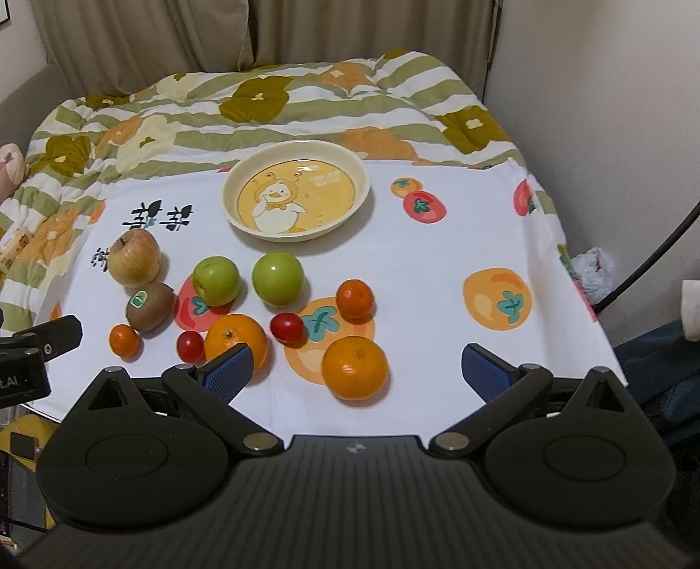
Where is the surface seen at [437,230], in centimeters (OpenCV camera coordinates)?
(10.7, -4.8, 40.5)

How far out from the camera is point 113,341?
0.28m

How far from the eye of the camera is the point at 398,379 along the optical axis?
0.29m

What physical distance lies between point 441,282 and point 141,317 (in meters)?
0.34

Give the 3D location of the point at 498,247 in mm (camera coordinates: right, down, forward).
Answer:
(185, -28, 390)

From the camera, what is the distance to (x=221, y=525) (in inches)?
1.32

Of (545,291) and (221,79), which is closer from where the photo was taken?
(545,291)

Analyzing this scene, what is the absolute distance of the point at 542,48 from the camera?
31.02 inches

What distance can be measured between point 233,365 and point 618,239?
0.91 metres

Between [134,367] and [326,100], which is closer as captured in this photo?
[134,367]

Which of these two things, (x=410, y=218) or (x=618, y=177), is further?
(x=618, y=177)

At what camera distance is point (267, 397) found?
0.927ft

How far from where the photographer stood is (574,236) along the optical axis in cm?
83.8

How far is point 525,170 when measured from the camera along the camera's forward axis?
694mm

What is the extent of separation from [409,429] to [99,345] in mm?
365

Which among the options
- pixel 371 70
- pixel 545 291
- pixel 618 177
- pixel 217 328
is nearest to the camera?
pixel 217 328

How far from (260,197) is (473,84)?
1.32m

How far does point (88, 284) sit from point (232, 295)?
25.0 cm

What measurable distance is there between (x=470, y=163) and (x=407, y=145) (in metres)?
0.17

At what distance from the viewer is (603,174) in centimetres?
66.7

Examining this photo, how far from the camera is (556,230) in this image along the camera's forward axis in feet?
1.99

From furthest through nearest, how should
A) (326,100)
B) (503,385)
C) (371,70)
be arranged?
(371,70) → (326,100) → (503,385)

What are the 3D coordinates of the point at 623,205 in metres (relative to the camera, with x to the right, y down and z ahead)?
(0.688, -0.160, 0.609)
